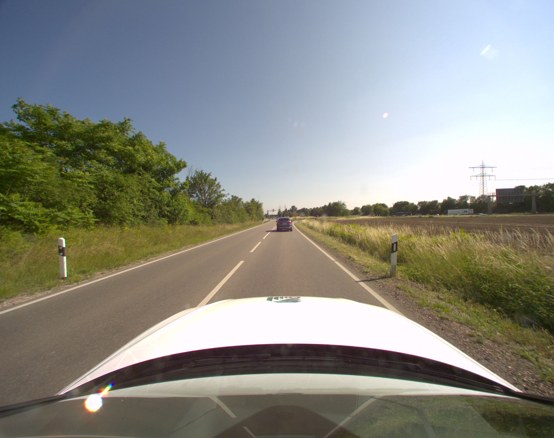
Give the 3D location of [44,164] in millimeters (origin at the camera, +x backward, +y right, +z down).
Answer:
(-8486, -9678, -2167)

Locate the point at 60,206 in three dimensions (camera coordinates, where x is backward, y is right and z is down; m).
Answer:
(-9.21, -9.78, -0.49)

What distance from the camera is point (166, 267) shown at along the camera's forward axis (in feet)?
21.7

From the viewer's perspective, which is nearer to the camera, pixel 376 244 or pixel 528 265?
pixel 528 265

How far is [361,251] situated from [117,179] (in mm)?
14626

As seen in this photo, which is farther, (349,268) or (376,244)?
(376,244)

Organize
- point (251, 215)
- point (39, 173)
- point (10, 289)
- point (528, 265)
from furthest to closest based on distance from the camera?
point (251, 215), point (39, 173), point (10, 289), point (528, 265)

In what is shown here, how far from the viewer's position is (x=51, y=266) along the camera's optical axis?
6.04 meters

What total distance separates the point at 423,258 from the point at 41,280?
10.0 meters

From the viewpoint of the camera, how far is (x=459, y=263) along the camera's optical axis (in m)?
5.16

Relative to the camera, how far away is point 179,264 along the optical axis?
23.1ft

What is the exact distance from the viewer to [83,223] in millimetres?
10567

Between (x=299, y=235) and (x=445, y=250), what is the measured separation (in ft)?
41.5

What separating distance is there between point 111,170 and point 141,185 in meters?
1.92

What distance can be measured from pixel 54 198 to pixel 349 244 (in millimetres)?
14605

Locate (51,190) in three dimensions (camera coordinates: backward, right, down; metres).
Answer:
(-8.40, -9.29, -1.08)

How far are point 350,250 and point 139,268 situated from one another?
27.8 ft

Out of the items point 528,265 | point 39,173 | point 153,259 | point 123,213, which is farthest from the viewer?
point 123,213

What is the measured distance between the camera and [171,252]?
32.1 ft

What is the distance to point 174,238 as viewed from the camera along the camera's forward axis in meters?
12.2

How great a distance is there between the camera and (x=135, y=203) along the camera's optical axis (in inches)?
503

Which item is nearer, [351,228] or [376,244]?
[376,244]

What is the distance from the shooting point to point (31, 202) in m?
8.35
